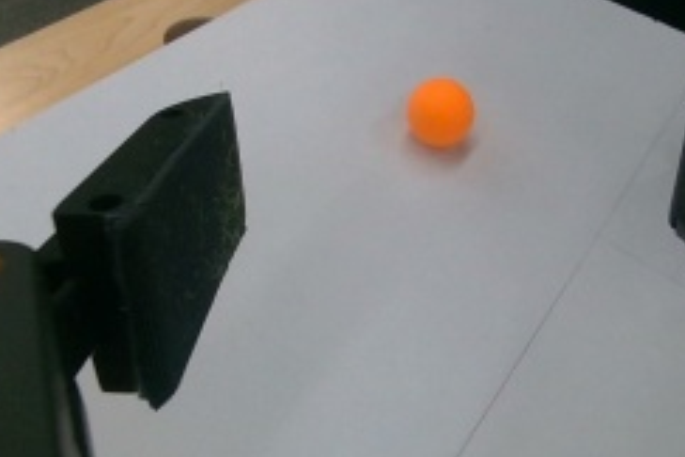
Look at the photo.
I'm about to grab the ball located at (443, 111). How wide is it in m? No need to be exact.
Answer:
Something like 0.04 m.
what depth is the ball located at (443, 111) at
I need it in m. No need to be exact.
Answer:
I'd say 0.35 m.
